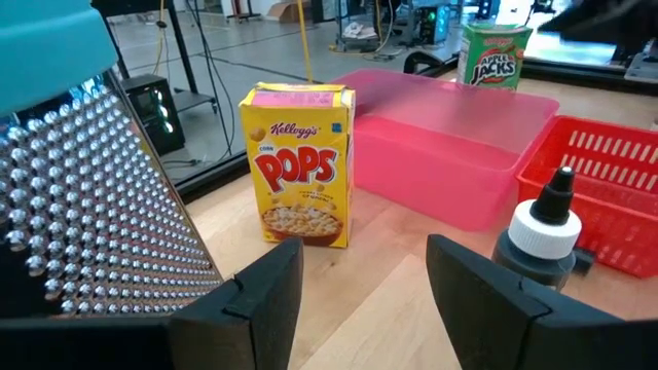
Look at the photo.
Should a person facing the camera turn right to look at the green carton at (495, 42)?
No.
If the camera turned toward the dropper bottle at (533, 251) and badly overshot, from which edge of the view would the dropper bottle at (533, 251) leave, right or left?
Left.
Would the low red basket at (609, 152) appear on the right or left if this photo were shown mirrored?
Left.
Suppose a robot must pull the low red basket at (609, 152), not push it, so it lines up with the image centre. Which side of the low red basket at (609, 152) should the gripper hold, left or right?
Left.
